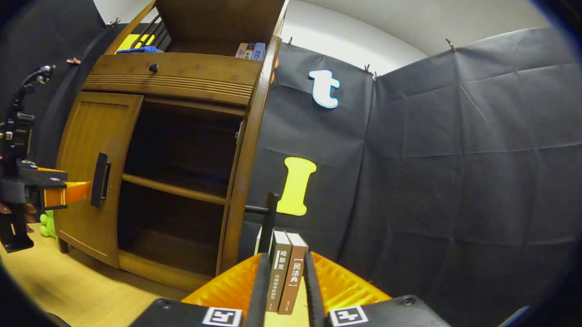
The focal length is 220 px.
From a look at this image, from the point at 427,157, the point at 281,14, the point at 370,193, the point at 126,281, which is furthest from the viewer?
the point at 370,193

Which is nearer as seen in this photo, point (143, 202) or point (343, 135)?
point (143, 202)

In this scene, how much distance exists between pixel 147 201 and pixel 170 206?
11.2 cm

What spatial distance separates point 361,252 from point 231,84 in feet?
3.63

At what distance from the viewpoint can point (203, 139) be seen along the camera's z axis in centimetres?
77.5

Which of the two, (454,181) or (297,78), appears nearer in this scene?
(454,181)

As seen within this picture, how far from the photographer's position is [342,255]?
3.797 feet

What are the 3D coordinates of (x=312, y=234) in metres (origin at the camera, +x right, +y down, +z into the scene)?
(0.127, 0.465, 1.170)

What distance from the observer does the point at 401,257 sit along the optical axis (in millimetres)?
807

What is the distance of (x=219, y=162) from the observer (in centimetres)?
78.1

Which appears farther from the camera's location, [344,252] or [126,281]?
[344,252]

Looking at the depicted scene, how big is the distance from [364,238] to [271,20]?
1.33 meters

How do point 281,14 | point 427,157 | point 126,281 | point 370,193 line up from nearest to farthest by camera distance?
point 126,281 < point 281,14 < point 427,157 < point 370,193

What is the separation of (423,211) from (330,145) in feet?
2.20

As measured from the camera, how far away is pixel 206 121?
0.62 meters

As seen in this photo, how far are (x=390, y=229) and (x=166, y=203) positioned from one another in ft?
3.39

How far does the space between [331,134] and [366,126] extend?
0.26m

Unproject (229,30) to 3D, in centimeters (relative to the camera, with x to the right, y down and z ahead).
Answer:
(-29.8, -74.7, 83.3)

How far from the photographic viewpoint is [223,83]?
18.09 inches

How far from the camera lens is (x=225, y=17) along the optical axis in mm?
732

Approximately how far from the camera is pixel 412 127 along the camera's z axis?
0.97 meters

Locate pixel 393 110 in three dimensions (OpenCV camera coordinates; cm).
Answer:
(61.0, -35.1, 112.9)

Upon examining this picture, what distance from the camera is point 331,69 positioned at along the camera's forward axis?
4.254 ft
